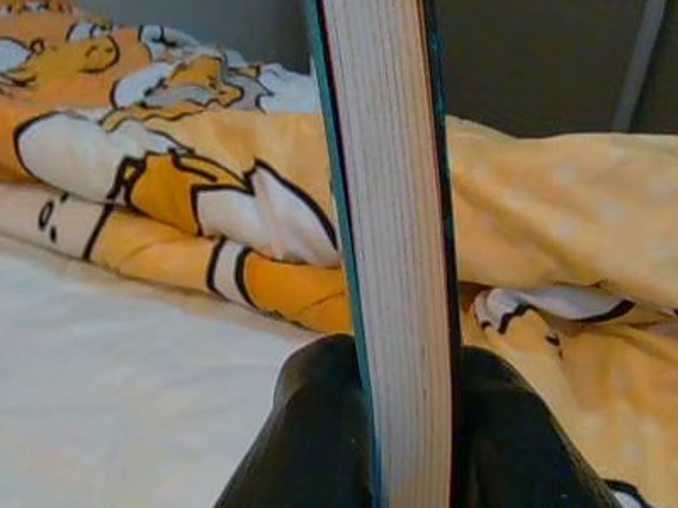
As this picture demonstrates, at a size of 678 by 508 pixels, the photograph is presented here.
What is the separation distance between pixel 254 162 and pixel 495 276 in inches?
7.24

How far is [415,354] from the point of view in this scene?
0.068m

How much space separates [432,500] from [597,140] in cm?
33.1

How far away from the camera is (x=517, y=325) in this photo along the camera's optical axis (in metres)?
0.359

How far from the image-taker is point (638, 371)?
1.110ft

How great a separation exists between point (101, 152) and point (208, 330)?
148mm

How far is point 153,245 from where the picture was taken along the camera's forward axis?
17.92 inches

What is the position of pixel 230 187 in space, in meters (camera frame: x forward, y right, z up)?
(0.453, -0.070, 0.042)

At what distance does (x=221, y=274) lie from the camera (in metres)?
0.433

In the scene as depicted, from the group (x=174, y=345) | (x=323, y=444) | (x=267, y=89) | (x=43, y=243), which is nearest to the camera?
(x=323, y=444)

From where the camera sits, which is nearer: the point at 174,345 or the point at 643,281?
the point at 643,281

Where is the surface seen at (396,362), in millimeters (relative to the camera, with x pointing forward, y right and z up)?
(69, 6, -11)

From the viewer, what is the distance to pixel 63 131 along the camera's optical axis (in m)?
0.476

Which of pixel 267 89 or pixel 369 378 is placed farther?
pixel 267 89

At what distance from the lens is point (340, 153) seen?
0.068 metres

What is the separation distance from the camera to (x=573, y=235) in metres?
0.344

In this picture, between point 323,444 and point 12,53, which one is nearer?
point 323,444

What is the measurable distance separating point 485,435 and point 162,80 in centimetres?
74.5

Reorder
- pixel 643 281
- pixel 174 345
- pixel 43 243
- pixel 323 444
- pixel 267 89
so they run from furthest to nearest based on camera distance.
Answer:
1. pixel 267 89
2. pixel 43 243
3. pixel 174 345
4. pixel 643 281
5. pixel 323 444

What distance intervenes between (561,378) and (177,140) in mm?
309

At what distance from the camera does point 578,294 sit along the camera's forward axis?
357 mm

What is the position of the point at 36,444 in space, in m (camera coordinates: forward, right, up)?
(0.333, -0.148, -0.093)
